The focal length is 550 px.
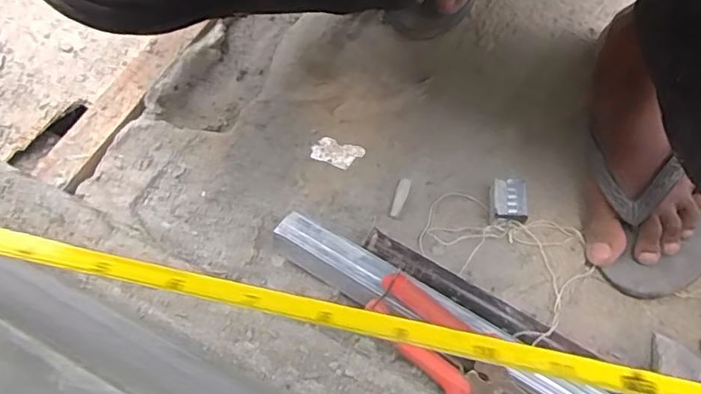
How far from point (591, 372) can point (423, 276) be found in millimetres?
254

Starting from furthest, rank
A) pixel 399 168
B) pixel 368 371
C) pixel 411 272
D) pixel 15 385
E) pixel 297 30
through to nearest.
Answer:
pixel 297 30, pixel 399 168, pixel 411 272, pixel 368 371, pixel 15 385

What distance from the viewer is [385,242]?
44.1 centimetres

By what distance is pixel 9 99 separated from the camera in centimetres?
59.2

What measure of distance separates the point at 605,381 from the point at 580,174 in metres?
0.326

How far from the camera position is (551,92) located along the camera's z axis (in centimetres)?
50.3

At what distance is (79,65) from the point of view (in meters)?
0.592

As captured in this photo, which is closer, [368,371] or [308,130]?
[368,371]

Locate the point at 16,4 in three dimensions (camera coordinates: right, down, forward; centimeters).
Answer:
(-35.1, -20.5, 62.2)

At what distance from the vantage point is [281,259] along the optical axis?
1.584 ft

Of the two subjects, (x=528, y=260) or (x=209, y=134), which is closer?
(x=528, y=260)

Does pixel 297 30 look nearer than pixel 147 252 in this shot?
No

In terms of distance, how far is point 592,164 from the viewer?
17.30 inches

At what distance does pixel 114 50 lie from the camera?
0.594 m

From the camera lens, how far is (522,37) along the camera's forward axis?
20.88 inches

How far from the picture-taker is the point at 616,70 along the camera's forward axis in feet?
1.408

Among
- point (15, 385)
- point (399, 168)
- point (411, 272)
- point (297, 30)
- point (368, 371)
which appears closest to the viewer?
point (15, 385)

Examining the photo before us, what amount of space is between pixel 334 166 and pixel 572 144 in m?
0.216

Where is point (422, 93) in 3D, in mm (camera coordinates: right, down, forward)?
(68, -98, 511)

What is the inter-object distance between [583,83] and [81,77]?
0.498m

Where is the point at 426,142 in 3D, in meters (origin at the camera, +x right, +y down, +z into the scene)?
(0.070, -0.051, 0.501)

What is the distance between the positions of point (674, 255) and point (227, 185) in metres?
0.380

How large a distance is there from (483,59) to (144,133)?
0.321 m
